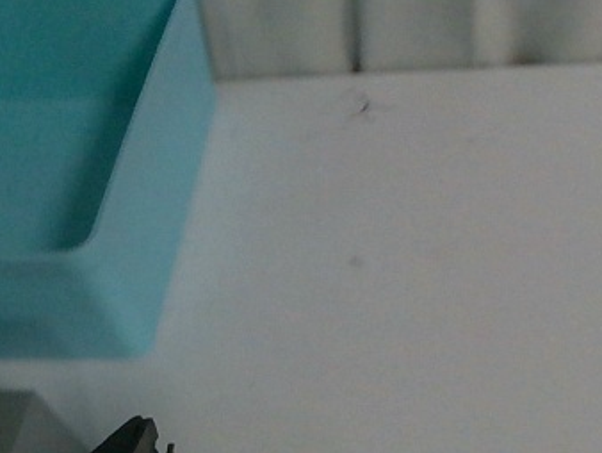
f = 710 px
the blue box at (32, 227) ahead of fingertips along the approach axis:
13 inches
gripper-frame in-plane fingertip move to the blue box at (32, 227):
left 9 inches, down 5 inches
